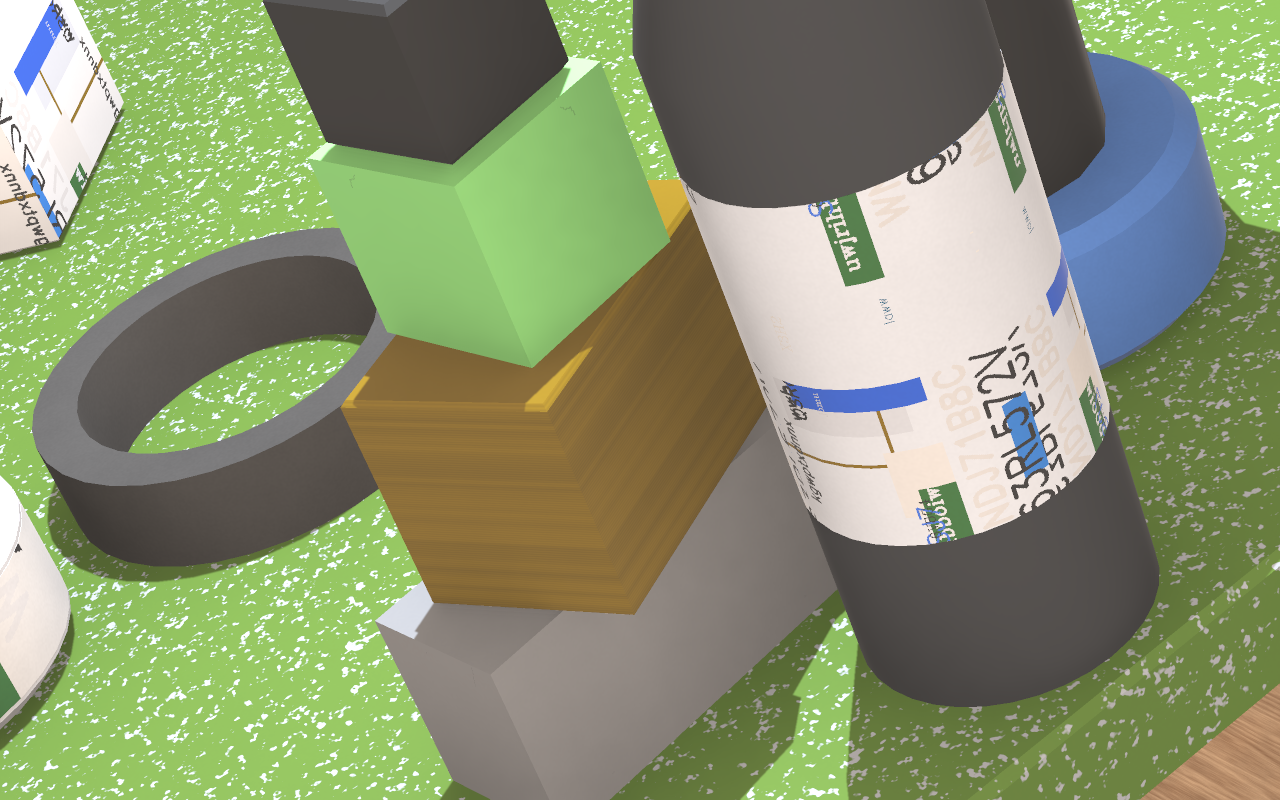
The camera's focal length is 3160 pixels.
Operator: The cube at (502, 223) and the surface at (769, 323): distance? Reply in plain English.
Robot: About 5.0 cm.
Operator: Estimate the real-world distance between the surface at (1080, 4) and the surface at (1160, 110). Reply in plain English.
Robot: It's about 12.6 cm.
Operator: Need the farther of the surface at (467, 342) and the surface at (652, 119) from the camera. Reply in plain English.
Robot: The surface at (652, 119) is farther.
